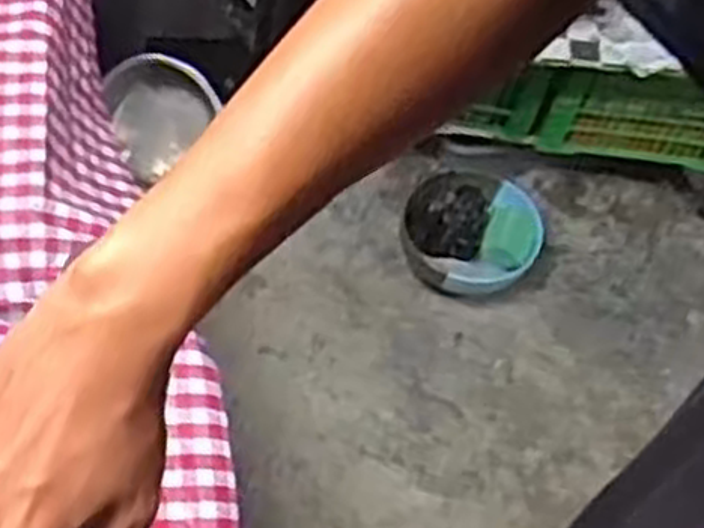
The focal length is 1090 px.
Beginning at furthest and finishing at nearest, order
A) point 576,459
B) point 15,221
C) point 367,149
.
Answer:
point 576,459
point 15,221
point 367,149

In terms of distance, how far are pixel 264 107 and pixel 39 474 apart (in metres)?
0.155

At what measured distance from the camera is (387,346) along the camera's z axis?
1738 millimetres

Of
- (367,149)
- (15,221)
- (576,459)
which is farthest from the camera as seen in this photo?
(576,459)

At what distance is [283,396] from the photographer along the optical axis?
165.5 cm

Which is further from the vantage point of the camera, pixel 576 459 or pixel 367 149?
pixel 576 459

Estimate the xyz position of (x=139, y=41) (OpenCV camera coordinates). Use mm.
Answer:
(-306, -325, 1558)

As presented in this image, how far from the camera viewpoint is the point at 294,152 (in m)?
0.394

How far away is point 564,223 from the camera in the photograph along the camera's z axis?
6.336 ft

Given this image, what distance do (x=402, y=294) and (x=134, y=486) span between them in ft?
4.567

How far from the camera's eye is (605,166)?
1975 millimetres

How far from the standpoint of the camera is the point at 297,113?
1.279 ft

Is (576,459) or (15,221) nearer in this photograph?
(15,221)

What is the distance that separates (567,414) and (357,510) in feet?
1.195

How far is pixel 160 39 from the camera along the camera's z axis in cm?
155.6

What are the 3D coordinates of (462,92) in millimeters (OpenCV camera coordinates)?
(38, -62, 412)

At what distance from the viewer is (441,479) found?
164.1cm

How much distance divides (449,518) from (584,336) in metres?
0.385

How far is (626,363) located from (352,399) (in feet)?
1.396

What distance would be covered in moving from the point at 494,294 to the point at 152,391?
142.4cm

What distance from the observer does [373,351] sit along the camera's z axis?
1730 millimetres

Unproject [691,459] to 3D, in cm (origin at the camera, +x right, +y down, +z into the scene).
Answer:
(10.1, 6.0, 36.8)

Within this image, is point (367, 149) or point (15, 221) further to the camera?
point (15, 221)
